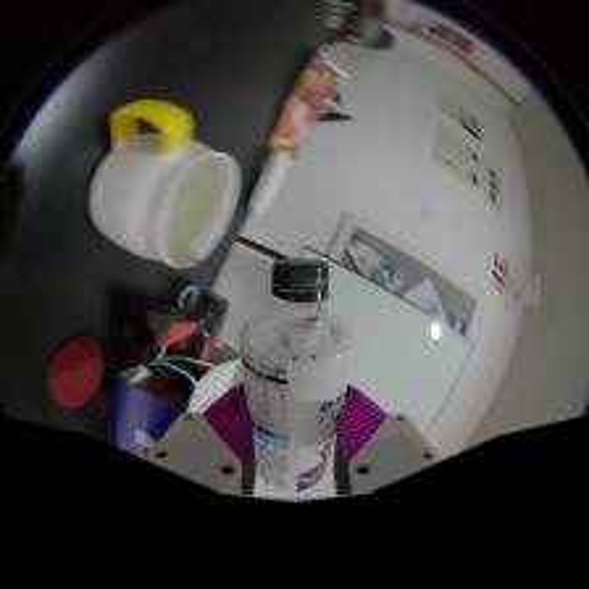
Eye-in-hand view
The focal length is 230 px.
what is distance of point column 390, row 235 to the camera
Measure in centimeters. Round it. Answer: 115 centimeters.
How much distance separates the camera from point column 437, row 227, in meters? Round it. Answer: 1.16 meters.
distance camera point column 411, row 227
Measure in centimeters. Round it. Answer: 117 centimeters.
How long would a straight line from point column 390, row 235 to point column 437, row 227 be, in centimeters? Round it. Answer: 36 centimeters.
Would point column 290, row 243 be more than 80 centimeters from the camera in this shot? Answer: Yes.
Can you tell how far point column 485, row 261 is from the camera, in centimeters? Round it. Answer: 115 centimeters.
